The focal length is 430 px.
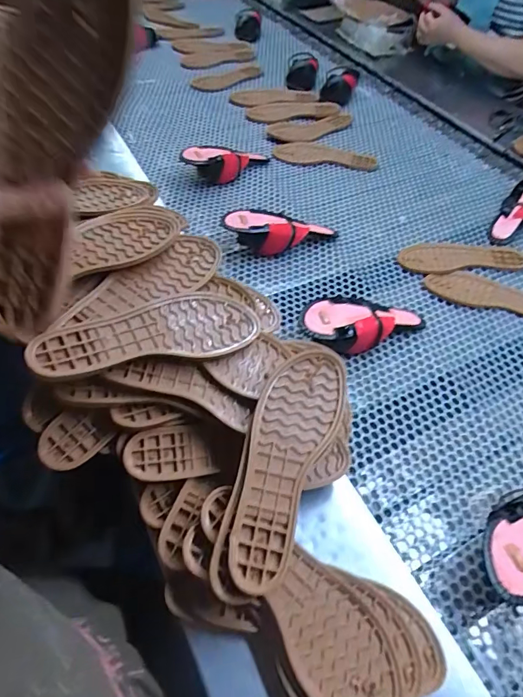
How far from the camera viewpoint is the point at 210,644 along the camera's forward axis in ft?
1.431

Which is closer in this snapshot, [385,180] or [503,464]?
[503,464]

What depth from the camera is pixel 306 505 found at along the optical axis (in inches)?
20.87

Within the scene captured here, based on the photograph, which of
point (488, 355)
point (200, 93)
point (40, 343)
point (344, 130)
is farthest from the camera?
point (200, 93)

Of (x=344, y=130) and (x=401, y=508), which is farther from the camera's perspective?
(x=344, y=130)

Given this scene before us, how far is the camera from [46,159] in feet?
0.993

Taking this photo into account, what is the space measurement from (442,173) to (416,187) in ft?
0.284

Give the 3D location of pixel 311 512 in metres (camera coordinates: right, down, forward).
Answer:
(0.060, 0.197, 0.520)

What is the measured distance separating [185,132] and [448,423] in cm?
91.8

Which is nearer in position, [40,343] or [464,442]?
[40,343]

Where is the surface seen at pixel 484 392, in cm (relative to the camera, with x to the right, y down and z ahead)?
(33.4, 6.5, 64.7)

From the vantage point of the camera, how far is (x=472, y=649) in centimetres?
45.7

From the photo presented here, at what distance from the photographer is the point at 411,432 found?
605mm

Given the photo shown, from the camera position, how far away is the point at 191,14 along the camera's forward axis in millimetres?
1451

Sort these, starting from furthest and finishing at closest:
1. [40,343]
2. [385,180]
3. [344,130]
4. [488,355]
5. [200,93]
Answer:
[200,93] → [344,130] → [385,180] → [488,355] → [40,343]

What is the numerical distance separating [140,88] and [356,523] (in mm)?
1300

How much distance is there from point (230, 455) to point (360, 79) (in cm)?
119.8

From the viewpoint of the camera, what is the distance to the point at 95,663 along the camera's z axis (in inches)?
11.21

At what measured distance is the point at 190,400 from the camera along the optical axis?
0.480 m

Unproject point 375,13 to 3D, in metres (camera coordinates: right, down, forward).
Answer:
(0.346, -1.016, 1.310)

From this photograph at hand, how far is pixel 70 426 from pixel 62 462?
0.129 ft

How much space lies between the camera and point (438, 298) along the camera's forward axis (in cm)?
75.7

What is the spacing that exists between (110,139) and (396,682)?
1093 millimetres
